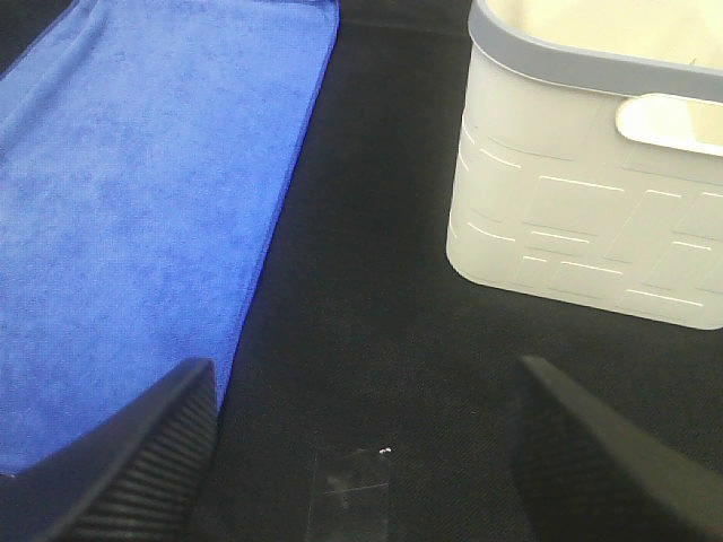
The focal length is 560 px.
Quick one: depth of the cut-out handle seen at (671, 122) in centimetres?

27.4 centimeters.

For my depth test, please say which of the surface at (445, 193) and the surface at (590, 447) is the farther object.

The surface at (445, 193).

the depth at the surface at (88, 113) in centimetres?

51.0 centimeters.

Who is nearer to the camera, the surface at (292, 277) or the surface at (12, 148)?

The surface at (292, 277).

Along the viewing direction, how far away is the surface at (157, 418) in centimetres?

9.0 centimeters.

